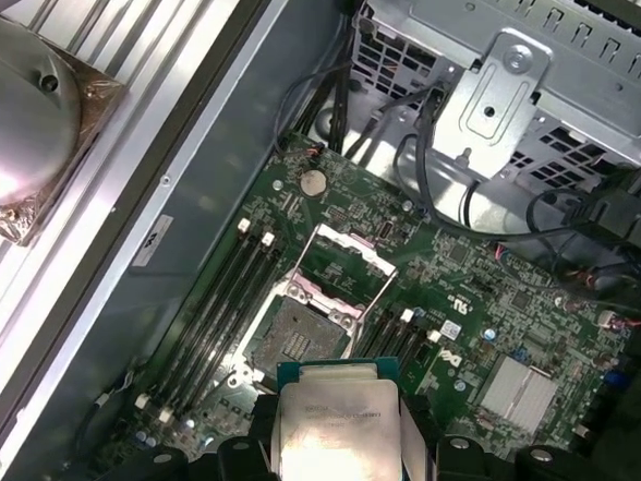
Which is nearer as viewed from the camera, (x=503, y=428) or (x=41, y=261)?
(x=503, y=428)

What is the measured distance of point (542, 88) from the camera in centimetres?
25.8

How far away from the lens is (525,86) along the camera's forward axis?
0.838 feet

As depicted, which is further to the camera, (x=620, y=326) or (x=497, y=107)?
(x=620, y=326)

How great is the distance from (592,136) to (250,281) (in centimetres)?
24.4

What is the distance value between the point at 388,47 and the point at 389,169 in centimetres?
9.6

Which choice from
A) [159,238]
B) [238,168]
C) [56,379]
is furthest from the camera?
[238,168]

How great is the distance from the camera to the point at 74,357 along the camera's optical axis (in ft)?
0.59

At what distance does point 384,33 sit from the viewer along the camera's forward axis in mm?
270

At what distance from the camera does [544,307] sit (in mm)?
326

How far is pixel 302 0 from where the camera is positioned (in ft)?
0.72

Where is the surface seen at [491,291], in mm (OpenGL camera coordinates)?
(128, -38, -325)

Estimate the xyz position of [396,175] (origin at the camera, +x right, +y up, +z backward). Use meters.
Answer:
(0.059, 0.051, -0.341)

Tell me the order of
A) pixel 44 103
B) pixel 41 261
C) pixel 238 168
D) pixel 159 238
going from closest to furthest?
pixel 159 238, pixel 238 168, pixel 44 103, pixel 41 261

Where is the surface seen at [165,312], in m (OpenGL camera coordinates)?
(-0.114, -0.053, -0.316)

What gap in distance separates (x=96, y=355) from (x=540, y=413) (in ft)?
0.98

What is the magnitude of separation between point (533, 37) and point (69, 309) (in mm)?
288

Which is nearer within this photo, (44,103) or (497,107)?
(497,107)

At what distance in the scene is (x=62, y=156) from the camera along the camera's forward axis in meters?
0.34

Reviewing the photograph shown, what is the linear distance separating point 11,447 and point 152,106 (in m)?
0.27

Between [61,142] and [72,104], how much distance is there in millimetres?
32

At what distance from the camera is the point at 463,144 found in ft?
0.83

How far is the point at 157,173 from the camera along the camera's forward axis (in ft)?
0.60
